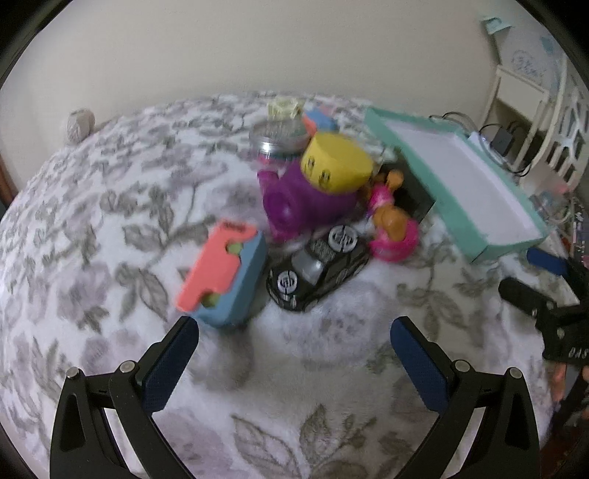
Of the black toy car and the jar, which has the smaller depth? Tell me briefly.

Closer: the black toy car

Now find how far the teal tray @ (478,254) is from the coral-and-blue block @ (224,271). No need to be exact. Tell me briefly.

~0.20 m

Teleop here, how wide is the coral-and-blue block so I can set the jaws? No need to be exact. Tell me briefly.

Close to 0.04 m.

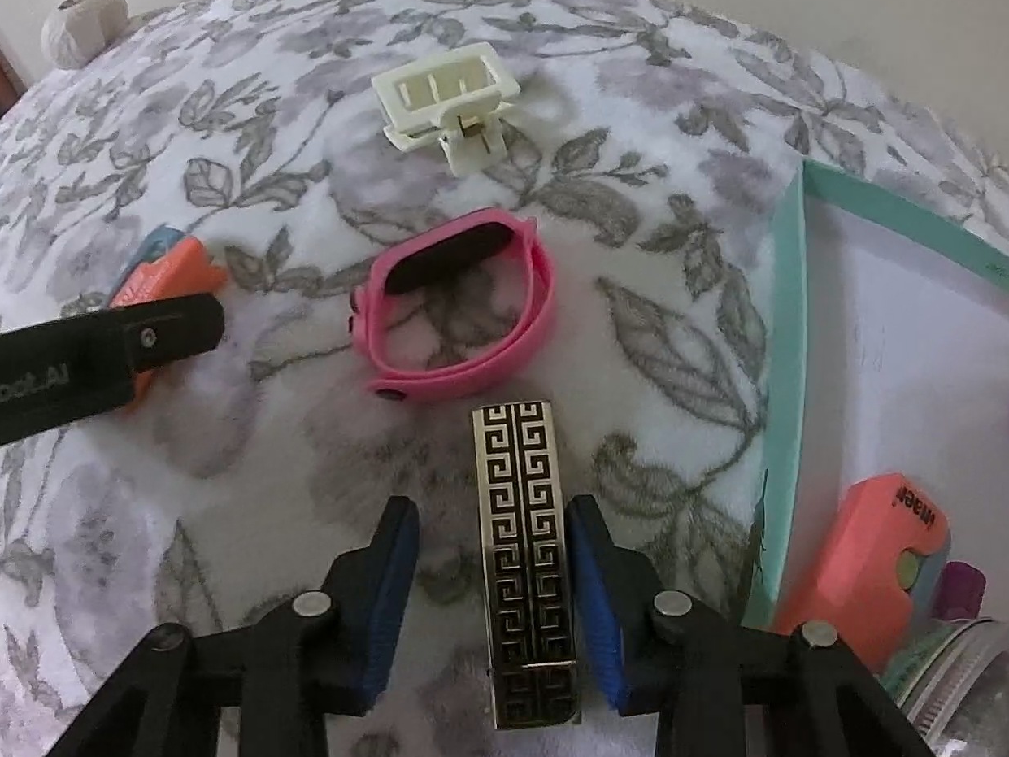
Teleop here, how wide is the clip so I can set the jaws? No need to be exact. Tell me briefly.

Close to 0.02 m.

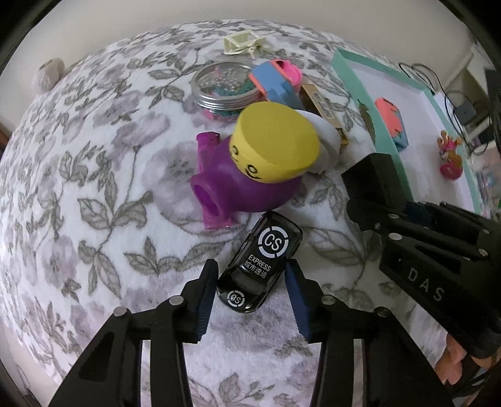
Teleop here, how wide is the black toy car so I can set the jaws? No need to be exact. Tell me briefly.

Close to 0.03 m.

